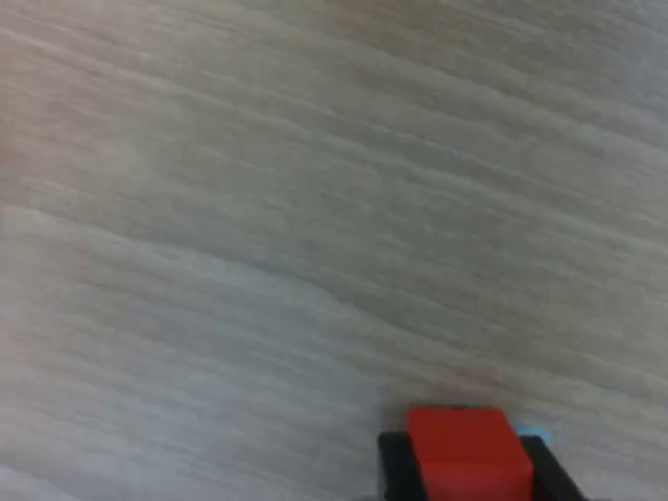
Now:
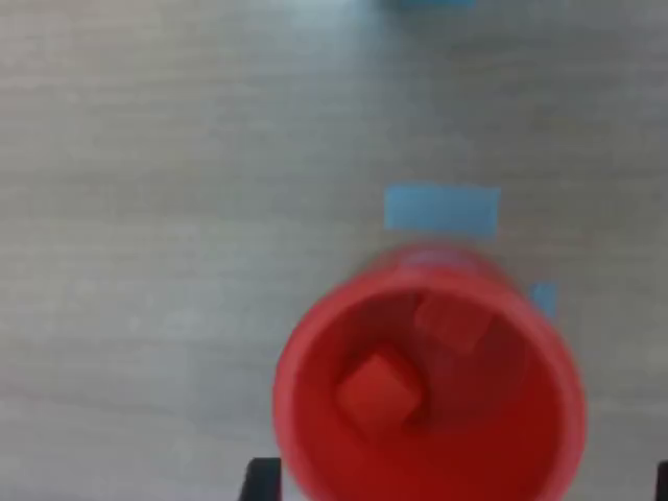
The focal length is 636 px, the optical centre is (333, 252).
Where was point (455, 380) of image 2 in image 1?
out of view
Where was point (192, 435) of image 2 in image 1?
out of view
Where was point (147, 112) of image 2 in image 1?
out of view
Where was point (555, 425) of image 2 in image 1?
out of view
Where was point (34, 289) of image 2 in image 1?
out of view
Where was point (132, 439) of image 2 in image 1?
out of view
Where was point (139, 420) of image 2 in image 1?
out of view
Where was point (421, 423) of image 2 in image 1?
out of view
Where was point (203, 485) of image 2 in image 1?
out of view
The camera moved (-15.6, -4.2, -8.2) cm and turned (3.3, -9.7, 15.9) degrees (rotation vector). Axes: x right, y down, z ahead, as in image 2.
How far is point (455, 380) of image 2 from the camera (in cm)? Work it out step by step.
Match in image 1: out of view, so can't triangulate
Depth by eye ≈ 26.0 cm
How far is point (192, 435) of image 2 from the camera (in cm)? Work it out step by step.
Match in image 1: out of view, so can't triangulate
Depth by eye ≈ 30.1 cm
